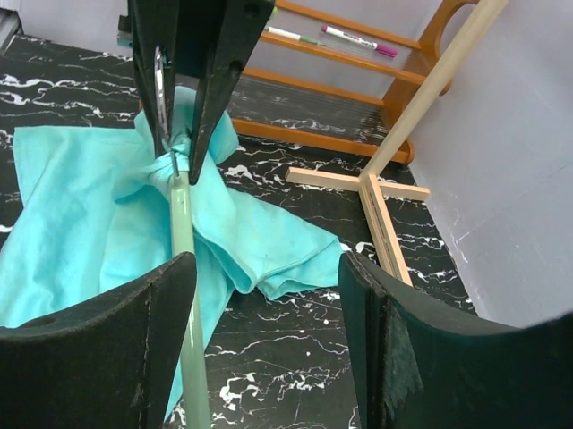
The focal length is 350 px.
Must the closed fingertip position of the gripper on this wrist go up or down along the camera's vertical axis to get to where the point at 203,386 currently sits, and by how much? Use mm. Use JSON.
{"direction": "down", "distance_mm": 71}

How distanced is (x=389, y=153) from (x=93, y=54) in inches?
20.89

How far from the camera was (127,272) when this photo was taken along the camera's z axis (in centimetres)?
33.9

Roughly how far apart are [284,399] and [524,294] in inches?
14.33

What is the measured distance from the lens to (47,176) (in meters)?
0.42

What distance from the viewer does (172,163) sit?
210 mm

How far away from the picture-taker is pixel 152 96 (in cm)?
19.2

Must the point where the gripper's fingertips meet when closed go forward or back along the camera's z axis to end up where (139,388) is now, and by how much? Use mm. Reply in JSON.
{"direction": "back", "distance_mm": 62}

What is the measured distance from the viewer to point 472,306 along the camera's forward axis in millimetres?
536

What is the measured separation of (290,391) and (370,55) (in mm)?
539

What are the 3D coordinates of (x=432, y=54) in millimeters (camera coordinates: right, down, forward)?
(262, -295, 629)

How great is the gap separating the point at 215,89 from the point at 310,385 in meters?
0.33

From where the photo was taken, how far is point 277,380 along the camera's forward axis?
0.38 m

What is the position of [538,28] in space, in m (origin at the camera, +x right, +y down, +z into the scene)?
(0.364, -0.275, 0.504)

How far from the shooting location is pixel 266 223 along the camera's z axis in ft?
1.49

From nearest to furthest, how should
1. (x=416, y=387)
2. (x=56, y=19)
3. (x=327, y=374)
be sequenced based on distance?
(x=416, y=387)
(x=327, y=374)
(x=56, y=19)

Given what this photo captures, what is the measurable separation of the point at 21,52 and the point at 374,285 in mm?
697

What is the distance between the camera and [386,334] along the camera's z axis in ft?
0.29

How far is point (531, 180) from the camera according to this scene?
49.6cm

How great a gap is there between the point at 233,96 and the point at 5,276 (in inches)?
17.97

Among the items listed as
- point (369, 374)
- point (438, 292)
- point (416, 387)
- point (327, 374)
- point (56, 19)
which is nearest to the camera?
point (416, 387)

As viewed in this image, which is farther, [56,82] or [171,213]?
[56,82]

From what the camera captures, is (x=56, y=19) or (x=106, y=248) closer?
(x=106, y=248)

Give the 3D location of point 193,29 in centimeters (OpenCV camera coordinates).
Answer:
(-4.8, -9.7, 17.8)

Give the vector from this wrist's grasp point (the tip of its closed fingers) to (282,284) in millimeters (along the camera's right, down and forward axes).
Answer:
(2, 65, 283)

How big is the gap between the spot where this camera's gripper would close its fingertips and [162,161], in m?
0.10

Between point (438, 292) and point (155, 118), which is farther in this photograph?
point (438, 292)
